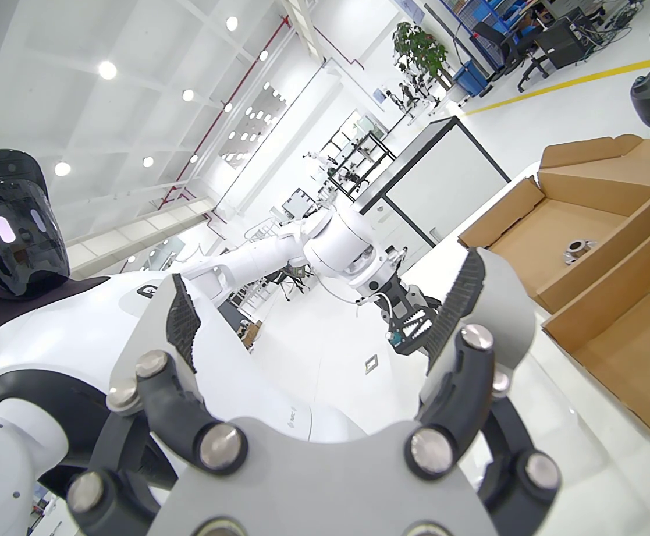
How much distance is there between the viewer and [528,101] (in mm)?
2901

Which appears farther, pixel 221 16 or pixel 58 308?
pixel 221 16

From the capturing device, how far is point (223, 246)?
5839 mm

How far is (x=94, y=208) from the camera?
4.446m

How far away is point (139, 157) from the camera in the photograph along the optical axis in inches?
178.71

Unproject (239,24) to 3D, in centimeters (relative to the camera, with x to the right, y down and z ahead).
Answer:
(-138.8, -387.6, 418.9)

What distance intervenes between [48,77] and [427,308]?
4.402 m

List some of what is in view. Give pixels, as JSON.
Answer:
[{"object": "flanged metal hub", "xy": [575, 249]}]

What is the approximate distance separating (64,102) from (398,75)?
5.077 meters

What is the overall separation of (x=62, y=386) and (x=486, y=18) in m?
5.458

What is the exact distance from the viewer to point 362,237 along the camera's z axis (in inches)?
16.28

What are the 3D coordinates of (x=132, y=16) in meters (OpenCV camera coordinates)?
(-2.227, -2.889, 2.938)

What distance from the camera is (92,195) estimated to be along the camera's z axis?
14.127 ft

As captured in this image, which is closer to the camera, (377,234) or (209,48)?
(377,234)

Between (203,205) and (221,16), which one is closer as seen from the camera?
(221,16)

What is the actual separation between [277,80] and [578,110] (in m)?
5.154

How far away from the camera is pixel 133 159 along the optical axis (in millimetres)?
4455

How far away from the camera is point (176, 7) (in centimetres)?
326.3
